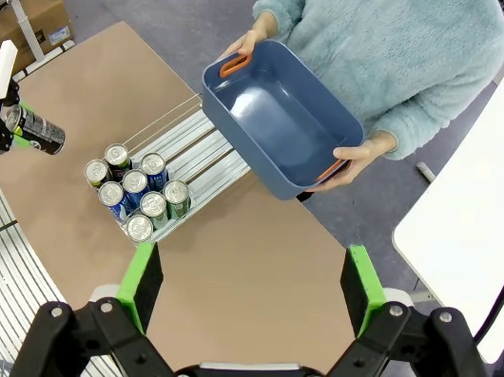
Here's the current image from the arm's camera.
Could you work out how the green can at (177, 197) must move to reach the blue can at (135, 186), in terms of the camera's left/right, up/down and forward/back? No need to be exact.
=> left: 9 cm, then up: 2 cm, then back: 1 cm
The blue bin at (282, 121) is the target. Which way does the green can at (177, 197) have to move in the image to reach it, right or left?
=> right
The green can at (177, 197) is the goal: which vertical direction on screen gets the blue bin at (282, 121) there?
=> down
Is the green can at (177, 197) narrow enough to fit between gripper fingers that open to 9 cm?
=> yes
